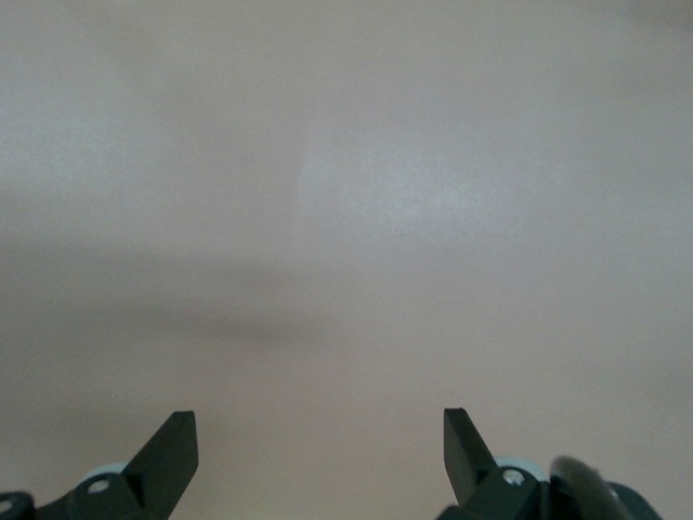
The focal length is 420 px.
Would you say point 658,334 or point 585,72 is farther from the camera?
point 658,334

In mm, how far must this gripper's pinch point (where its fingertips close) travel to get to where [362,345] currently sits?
459

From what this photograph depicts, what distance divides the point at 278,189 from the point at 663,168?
0.56 metres

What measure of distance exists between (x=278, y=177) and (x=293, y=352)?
25.5 cm

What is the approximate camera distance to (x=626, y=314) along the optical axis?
0.62 meters

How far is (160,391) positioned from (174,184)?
304mm

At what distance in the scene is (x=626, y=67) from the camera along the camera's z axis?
58.9 centimetres

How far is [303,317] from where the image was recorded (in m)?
0.61

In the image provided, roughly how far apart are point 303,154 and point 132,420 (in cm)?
46.7

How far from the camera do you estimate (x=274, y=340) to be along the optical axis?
2.012 ft

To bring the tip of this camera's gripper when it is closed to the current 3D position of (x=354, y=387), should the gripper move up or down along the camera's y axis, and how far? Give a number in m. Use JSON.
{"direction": "down", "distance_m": 0.127}

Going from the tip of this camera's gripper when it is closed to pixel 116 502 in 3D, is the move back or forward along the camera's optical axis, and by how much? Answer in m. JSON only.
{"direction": "back", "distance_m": 0.064}

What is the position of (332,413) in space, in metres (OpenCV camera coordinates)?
(-0.024, 0.227, 0.626)

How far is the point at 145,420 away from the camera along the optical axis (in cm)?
61.9

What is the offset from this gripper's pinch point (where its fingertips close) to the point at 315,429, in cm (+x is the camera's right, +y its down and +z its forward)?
(-4.0, 19.2, 46.3)

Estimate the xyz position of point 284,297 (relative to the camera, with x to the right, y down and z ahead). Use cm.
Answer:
(-9.4, 5.2, 60.8)

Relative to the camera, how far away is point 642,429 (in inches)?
25.21

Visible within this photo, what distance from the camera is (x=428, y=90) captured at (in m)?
0.59

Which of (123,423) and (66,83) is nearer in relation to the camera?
(66,83)

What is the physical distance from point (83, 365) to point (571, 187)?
75.8 cm

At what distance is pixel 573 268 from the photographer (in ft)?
2.02

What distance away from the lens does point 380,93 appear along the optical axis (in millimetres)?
587

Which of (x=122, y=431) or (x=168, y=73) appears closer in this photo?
(x=168, y=73)

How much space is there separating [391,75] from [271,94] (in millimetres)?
170

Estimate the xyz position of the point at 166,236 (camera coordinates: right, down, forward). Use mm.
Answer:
(-261, -36, 597)
